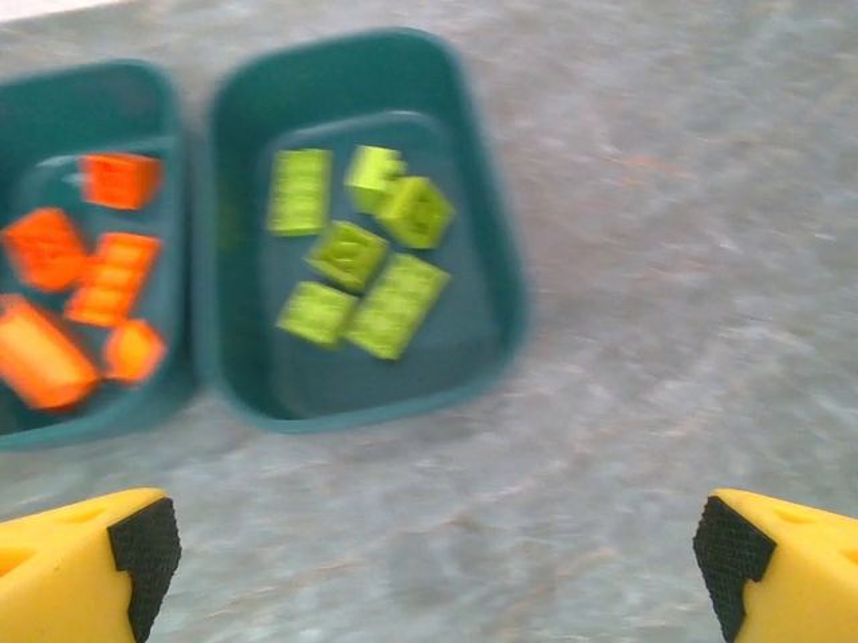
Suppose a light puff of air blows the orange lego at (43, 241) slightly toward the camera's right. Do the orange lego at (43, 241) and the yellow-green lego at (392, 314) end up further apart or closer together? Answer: closer together
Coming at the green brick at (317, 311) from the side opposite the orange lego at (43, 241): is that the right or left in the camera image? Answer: right
